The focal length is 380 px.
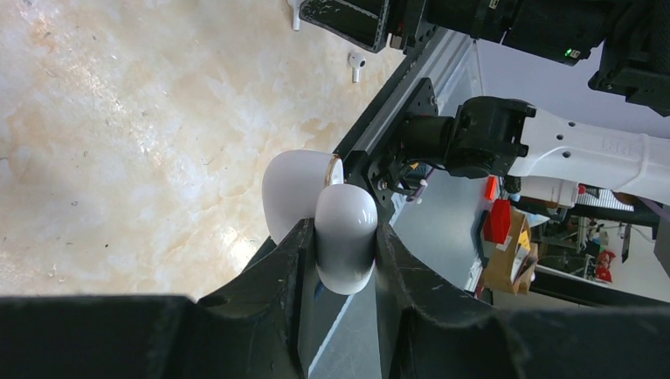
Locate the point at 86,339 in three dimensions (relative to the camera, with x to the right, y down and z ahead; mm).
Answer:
(-22, 13, 33)

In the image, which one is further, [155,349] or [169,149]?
[169,149]

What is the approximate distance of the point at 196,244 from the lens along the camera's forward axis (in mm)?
283

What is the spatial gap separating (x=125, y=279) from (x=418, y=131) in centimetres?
35.3

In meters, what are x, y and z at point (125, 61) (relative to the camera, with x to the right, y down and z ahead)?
(-0.125, -0.076, 0.225)

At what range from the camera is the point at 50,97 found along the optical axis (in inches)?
7.81

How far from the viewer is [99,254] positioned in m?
0.230

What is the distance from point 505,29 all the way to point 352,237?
199mm

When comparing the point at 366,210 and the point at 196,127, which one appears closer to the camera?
the point at 366,210

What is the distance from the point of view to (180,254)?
273mm

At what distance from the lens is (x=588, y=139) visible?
0.376m

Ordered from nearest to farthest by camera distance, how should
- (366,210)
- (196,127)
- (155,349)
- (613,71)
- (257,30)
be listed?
(155,349), (366,210), (613,71), (196,127), (257,30)

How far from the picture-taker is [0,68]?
18.2 cm

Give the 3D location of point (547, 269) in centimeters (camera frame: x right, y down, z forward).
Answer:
(241.9, 91.0, 423.5)

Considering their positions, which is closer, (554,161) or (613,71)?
(613,71)

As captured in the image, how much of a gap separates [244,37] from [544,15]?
20.9 centimetres

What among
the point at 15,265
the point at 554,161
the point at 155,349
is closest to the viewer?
the point at 155,349

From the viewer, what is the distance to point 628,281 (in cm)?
445.8

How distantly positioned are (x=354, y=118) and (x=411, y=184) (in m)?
0.178

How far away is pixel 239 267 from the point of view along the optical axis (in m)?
0.319

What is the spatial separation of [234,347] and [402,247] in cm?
7.1

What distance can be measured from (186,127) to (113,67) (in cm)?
5.8

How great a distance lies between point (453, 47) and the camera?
60.9 centimetres
